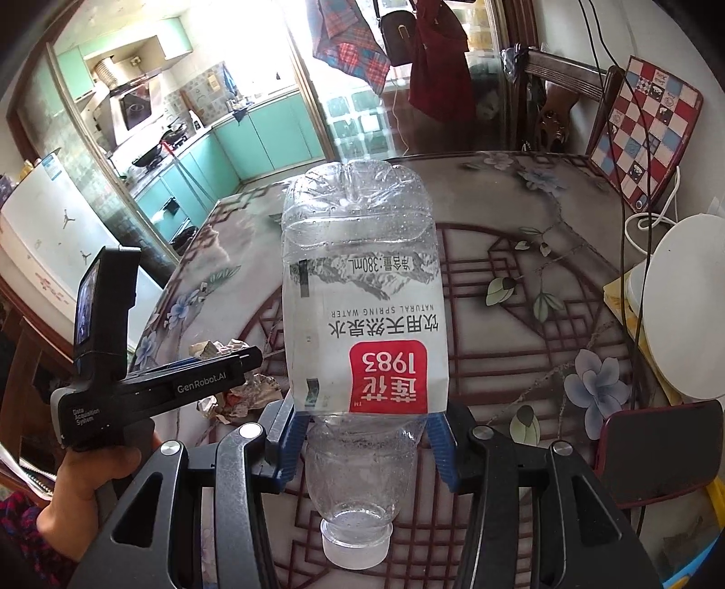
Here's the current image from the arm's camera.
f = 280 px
**Does this frame include the paper? Return a boolean.**
True

**Quick one: depth of the spot at pixel (559, 354)? Answer in centimetres.**
19.9

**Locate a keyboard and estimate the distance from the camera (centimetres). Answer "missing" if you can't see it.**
missing

